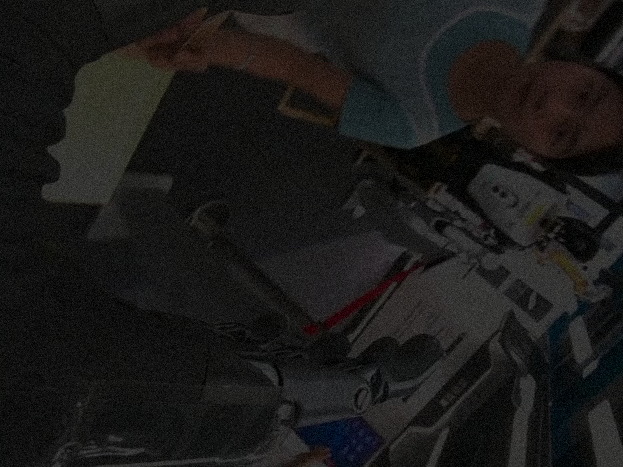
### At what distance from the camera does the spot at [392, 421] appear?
6.229 m

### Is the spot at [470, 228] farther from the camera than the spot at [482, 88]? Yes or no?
yes

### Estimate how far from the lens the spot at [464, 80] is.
0.715 m

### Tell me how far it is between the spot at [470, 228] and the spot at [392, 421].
5.208 m

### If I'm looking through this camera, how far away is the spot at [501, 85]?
0.681 m

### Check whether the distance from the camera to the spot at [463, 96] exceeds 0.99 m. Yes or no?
no

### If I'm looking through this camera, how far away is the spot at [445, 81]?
0.732 m

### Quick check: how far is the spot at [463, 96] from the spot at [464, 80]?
0.028 m

